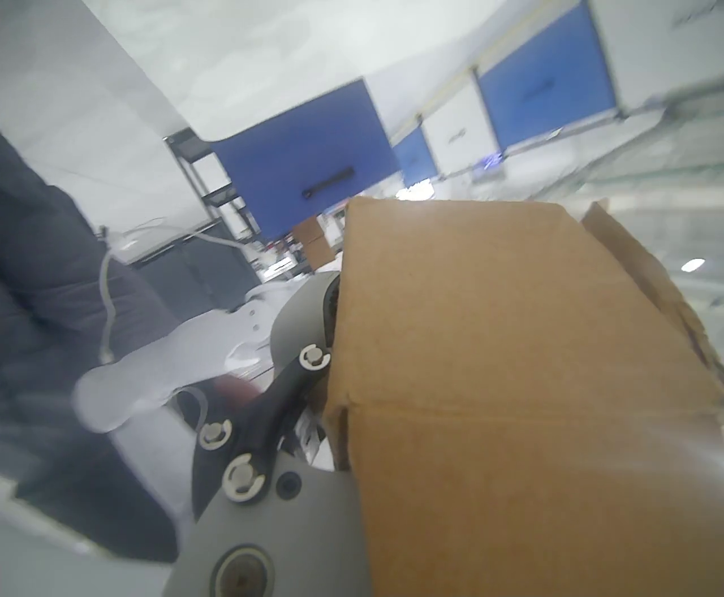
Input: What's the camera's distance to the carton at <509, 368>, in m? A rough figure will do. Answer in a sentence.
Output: The distance from the camera to the carton at <509, 368> is 0.06 m.
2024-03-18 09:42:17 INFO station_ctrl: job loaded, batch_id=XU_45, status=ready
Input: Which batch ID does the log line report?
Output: XU_45
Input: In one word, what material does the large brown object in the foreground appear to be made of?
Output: Cardboard
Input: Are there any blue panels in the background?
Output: Yes, there are.
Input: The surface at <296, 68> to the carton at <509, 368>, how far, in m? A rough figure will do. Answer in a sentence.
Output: The real-world distance between the surface at <296, 68> and the carton at <509, 368> is approximately 0.49 m.
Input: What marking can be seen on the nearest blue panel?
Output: A dark, elongated strip
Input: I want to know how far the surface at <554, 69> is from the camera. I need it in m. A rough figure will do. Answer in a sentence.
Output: The distance from the camera to the surface at <554, 69> is 2.42 m.
